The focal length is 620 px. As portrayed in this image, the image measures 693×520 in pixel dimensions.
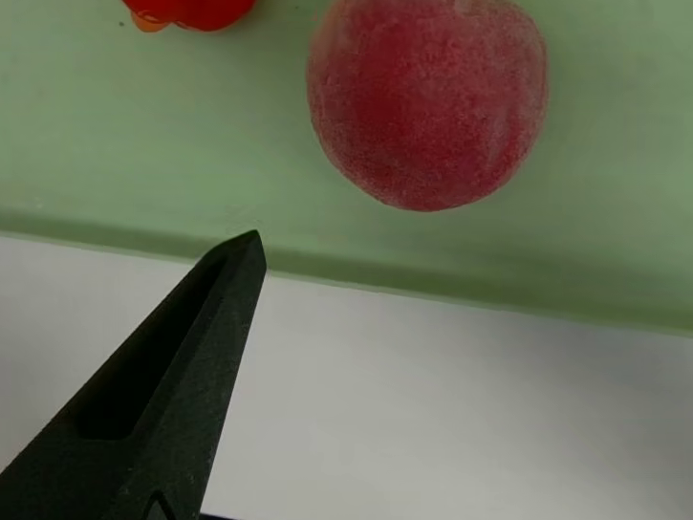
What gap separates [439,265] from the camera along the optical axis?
0.240 meters

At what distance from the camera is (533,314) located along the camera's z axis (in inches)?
9.27

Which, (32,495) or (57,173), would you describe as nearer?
(32,495)

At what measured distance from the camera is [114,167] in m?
0.267

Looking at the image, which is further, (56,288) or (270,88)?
(56,288)

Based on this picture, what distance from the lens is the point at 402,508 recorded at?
0.286 m

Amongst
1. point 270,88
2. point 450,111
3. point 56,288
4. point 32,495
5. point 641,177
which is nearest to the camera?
point 32,495

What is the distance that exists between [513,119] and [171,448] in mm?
118

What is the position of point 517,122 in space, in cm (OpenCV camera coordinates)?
(4.6, -3.7, 16.1)

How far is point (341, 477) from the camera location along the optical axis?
0.290m

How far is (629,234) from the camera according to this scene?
21.5 cm

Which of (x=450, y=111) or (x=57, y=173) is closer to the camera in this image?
(x=450, y=111)

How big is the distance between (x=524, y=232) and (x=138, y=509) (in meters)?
0.181

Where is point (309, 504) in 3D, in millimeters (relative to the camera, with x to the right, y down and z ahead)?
(-17, 118, 301)

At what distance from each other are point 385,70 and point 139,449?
10.5 cm

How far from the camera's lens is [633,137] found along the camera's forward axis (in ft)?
0.669

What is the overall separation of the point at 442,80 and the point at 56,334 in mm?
236

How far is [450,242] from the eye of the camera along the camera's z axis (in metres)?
0.236

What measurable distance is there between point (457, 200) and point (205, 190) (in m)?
0.122

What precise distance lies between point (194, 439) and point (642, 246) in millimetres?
182

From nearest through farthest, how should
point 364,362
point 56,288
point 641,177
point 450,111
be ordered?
1. point 450,111
2. point 641,177
3. point 364,362
4. point 56,288

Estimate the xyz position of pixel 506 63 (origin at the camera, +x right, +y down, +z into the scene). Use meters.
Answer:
(0.040, -0.049, 0.152)

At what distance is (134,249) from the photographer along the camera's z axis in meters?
0.272
